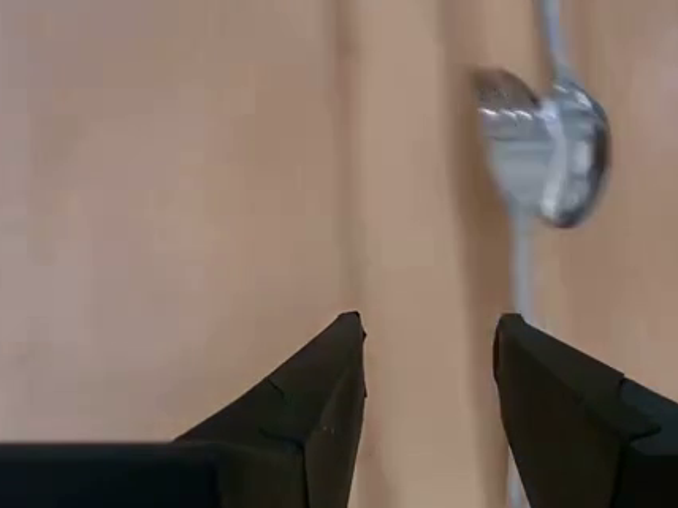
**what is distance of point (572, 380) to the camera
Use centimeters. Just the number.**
7.3

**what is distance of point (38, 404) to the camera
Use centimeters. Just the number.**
18.0

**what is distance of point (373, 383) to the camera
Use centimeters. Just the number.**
19.8

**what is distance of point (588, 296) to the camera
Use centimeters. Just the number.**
21.7

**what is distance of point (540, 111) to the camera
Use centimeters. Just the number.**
21.7

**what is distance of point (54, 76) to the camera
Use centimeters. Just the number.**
19.7

